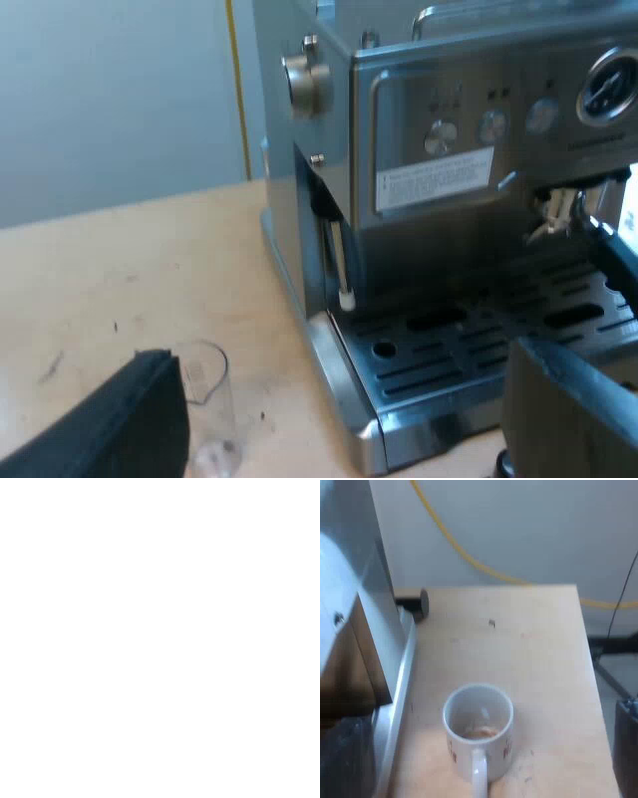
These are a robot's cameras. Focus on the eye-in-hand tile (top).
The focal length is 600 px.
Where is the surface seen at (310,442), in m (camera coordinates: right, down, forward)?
(-0.014, 0.153, 0.492)

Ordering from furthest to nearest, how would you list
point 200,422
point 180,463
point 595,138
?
point 200,422 > point 595,138 > point 180,463

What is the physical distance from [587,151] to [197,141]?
914mm

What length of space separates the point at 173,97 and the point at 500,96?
0.899m

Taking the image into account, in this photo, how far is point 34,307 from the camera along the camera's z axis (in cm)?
62.2

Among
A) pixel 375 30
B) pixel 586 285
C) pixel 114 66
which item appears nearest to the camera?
pixel 375 30

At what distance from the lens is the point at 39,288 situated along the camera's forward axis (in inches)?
25.31

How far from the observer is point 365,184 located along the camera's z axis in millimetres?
319

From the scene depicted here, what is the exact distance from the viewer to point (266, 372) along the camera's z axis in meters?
0.548

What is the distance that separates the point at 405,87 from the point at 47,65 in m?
0.910

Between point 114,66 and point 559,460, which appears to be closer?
point 559,460

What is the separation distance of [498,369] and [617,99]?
0.731ft

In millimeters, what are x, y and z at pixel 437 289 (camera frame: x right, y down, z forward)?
(99, 32, 542)

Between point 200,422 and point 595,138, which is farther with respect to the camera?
point 200,422

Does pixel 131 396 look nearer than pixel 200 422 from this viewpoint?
Yes

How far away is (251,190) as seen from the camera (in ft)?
2.512

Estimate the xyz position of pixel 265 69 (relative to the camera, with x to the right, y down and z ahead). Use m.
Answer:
(-0.048, -0.144, 0.474)

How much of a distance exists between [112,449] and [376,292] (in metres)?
0.452

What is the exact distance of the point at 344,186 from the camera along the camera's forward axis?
0.332m

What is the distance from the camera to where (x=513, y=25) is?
288 mm

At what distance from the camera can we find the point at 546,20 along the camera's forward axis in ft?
0.972

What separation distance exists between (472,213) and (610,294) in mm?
142

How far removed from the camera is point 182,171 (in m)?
1.190
